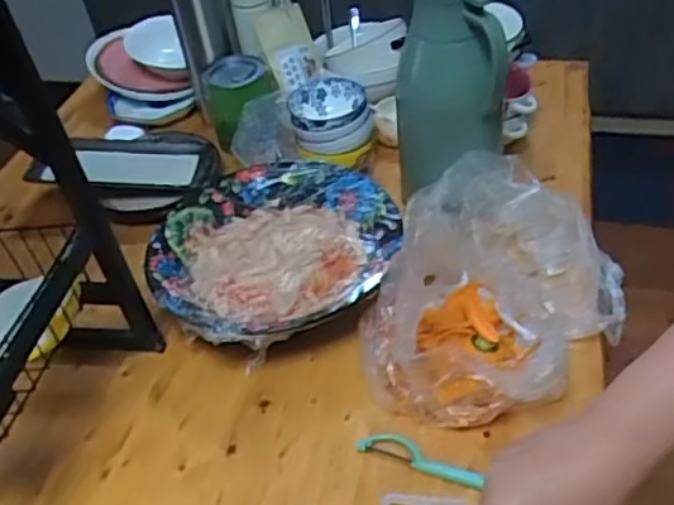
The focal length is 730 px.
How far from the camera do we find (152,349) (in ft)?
2.825

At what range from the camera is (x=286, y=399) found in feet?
2.618

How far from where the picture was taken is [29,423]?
822 mm

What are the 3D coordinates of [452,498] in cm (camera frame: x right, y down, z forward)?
(10.8, 23.1, 67.9)

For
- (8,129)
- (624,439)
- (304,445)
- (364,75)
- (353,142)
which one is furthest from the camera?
(364,75)

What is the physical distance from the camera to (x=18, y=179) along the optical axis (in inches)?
41.68

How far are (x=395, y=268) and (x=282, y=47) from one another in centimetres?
51.8

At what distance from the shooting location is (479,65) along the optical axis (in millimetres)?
823

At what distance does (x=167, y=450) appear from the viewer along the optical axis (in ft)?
2.517

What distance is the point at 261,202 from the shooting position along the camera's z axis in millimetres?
961

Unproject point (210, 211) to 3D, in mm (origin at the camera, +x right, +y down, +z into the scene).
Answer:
(-163, -53, 946)

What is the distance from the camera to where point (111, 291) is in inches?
31.69

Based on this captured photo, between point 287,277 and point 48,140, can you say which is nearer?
point 48,140

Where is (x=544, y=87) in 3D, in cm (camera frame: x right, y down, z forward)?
(34.2, -27.3, 118.4)

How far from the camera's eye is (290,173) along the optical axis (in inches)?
37.73

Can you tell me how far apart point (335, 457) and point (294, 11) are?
2.354 feet

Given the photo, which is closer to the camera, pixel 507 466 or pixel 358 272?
pixel 507 466

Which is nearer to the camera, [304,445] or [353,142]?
[304,445]

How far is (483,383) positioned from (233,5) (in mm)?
738

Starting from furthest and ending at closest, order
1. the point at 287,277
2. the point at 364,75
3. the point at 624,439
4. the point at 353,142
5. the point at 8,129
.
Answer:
the point at 364,75 > the point at 353,142 > the point at 287,277 > the point at 8,129 > the point at 624,439

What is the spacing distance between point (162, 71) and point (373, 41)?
14.53 inches

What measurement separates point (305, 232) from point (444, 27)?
28.7cm

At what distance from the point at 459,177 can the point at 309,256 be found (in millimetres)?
203
